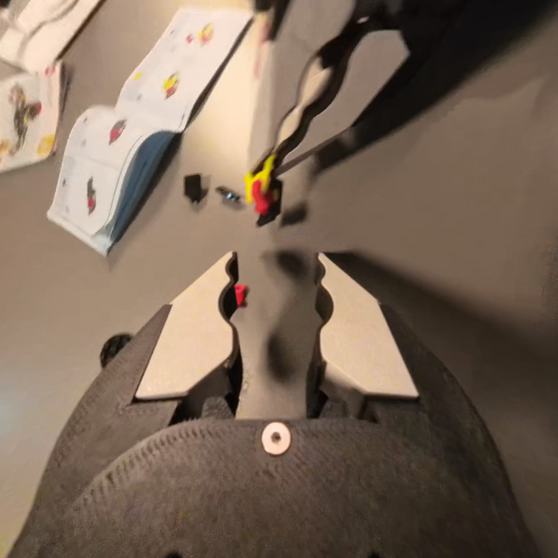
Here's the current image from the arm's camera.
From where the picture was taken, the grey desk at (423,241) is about 14 centimetres away.
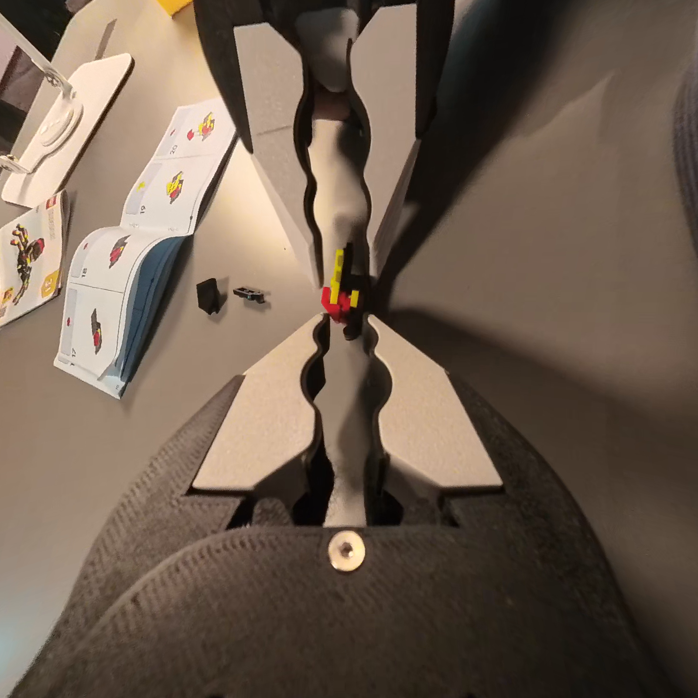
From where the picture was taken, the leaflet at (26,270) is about 31 centimetres away.
